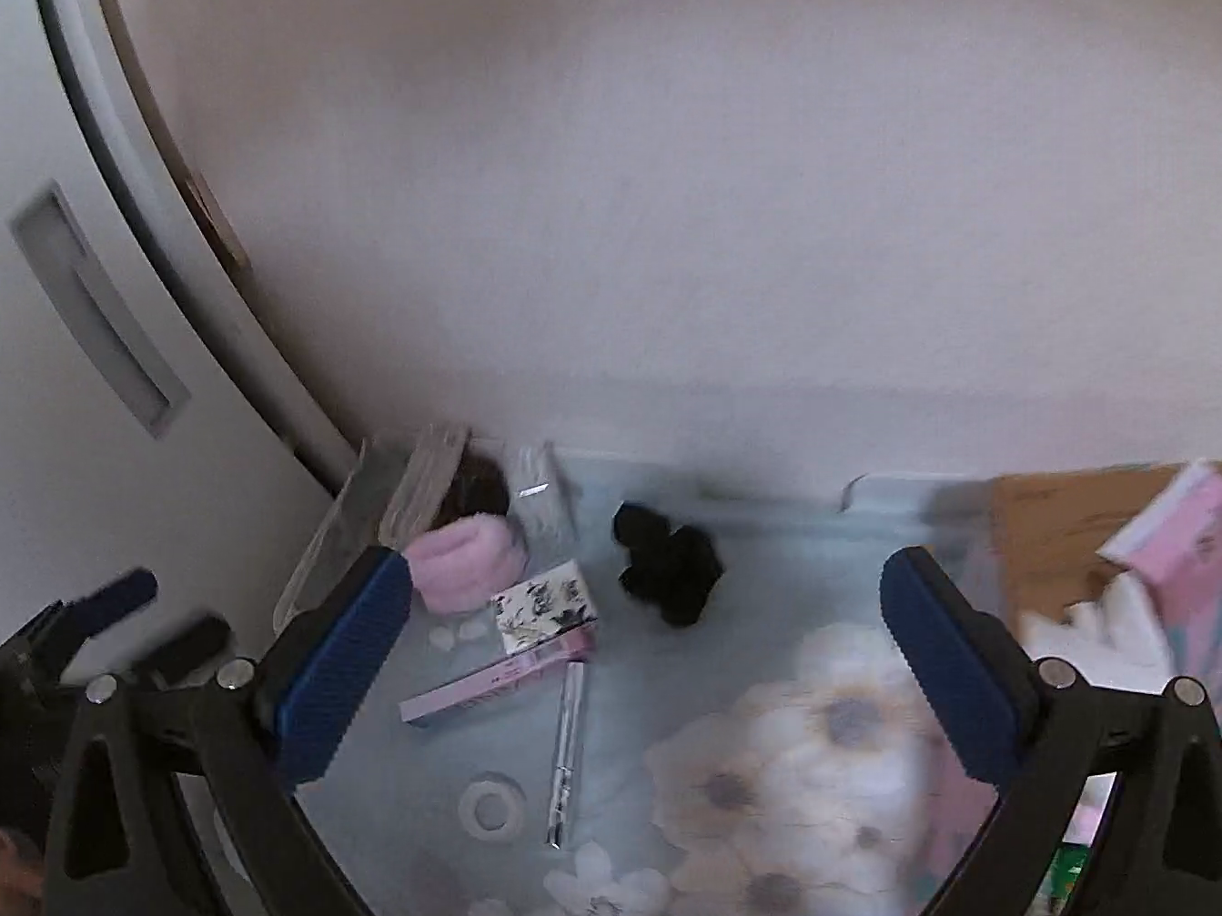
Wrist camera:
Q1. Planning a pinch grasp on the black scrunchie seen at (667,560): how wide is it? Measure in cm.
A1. Approx. 7.1 centimeters

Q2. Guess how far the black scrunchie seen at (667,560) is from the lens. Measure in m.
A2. Approx. 0.328 meters

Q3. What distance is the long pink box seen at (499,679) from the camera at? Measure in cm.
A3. Approx. 30.5 centimeters

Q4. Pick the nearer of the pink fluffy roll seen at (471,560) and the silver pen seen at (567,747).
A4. The silver pen

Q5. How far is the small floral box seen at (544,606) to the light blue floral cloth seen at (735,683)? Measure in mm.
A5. Approx. 129 millimeters

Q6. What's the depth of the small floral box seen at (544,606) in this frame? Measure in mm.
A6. Approx. 336 millimeters

